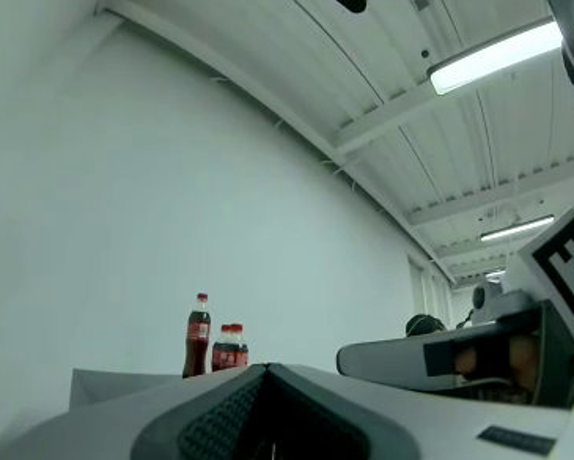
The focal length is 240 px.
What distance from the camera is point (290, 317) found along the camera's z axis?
1301 mm

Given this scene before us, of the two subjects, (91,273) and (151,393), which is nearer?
(151,393)

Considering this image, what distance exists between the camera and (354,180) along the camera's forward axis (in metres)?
2.457

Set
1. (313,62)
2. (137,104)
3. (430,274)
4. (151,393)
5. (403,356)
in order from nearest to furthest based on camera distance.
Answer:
(151,393)
(403,356)
(137,104)
(313,62)
(430,274)

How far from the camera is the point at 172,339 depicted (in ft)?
2.631

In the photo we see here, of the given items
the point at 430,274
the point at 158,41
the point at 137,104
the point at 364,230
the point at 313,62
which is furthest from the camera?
the point at 430,274

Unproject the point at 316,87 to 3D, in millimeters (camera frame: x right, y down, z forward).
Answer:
(237, -1052, 1628)

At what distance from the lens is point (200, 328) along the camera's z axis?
1.789 feet

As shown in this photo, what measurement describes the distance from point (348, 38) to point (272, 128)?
804 mm

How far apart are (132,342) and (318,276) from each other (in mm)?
1197

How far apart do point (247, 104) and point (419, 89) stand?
4.106ft

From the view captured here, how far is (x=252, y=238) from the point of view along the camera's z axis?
1263 mm

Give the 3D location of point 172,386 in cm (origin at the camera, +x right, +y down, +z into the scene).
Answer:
(-4.5, 6.3, 7.7)

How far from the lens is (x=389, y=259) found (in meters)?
2.688

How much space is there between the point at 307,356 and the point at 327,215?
1.086m

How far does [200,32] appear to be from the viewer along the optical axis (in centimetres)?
115.7

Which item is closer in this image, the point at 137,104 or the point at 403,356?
the point at 403,356

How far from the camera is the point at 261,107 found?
5.544 feet

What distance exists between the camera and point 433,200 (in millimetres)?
2871

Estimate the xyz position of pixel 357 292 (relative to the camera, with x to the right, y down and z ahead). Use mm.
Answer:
(607, 520, 1947)

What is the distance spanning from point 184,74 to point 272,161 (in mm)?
793

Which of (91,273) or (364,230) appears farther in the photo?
(364,230)

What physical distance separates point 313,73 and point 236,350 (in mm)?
1760
